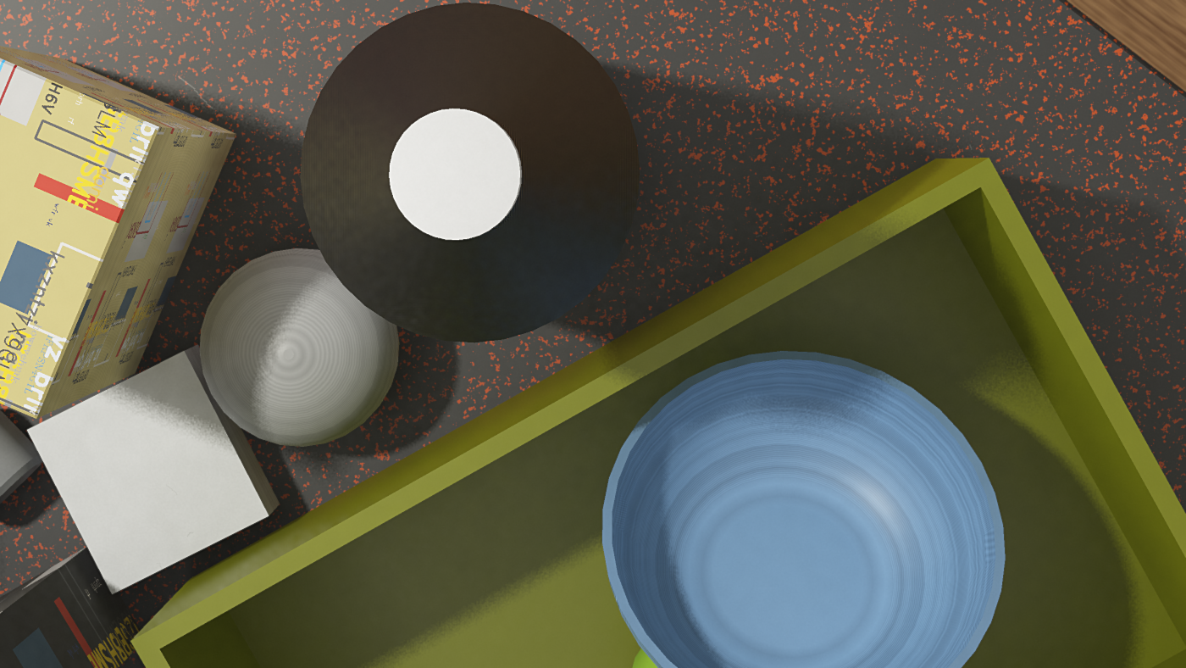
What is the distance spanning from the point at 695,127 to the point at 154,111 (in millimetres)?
195

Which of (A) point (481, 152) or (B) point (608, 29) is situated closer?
(A) point (481, 152)

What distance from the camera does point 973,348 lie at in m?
0.91

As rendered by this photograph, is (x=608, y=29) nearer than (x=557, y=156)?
No

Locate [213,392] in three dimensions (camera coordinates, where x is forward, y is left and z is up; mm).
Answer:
(863, 126, -19)

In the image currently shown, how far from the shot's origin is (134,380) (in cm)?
87.8

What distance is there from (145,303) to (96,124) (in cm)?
13.2

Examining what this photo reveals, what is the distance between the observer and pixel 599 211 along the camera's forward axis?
656 mm

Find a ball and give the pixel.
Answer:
[296, 351]

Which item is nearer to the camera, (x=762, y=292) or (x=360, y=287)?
(x=360, y=287)

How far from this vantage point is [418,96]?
62.9 centimetres

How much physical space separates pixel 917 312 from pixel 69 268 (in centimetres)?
30.9

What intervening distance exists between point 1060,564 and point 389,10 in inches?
11.97

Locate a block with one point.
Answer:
(153, 470)

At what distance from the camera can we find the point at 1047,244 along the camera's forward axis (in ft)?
2.98

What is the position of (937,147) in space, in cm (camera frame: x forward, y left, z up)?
(90.5, -12.0, 6.5)

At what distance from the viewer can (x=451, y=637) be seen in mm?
913

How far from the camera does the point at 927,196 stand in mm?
786

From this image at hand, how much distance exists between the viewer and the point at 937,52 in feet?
2.96
